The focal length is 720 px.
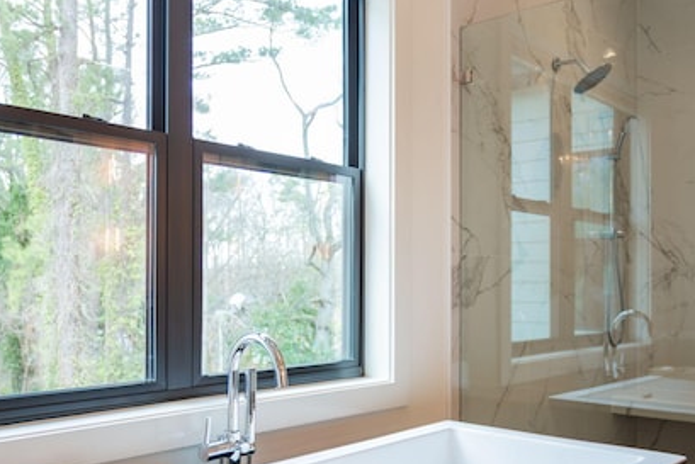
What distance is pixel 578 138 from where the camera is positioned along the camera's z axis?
2.99 metres

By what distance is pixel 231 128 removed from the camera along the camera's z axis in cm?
245

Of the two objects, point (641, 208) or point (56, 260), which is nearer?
point (56, 260)

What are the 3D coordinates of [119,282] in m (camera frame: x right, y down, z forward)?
(-0.66, 0.15, 2.11)

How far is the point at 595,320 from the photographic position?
2917 millimetres

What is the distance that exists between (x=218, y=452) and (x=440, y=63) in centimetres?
188

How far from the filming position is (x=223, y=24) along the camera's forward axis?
2.46 m

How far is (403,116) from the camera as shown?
9.66 ft

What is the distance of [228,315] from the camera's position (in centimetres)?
238

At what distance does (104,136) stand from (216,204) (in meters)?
0.43

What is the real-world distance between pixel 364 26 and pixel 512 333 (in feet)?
4.64

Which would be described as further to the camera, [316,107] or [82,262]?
[316,107]

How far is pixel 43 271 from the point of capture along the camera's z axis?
6.38 feet

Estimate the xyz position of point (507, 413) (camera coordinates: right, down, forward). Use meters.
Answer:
(0.67, 0.76, 2.93)

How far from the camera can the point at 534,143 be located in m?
3.02

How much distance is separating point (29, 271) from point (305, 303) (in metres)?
1.02

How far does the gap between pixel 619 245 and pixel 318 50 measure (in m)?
1.48

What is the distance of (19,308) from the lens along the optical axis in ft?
6.20

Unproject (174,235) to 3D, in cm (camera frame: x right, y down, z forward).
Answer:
(-53, 1, 222)

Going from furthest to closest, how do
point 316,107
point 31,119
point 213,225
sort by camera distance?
1. point 316,107
2. point 213,225
3. point 31,119

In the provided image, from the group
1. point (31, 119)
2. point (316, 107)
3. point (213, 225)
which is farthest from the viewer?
point (316, 107)

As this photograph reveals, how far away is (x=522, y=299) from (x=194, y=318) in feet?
4.63

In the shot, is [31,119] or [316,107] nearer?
[31,119]
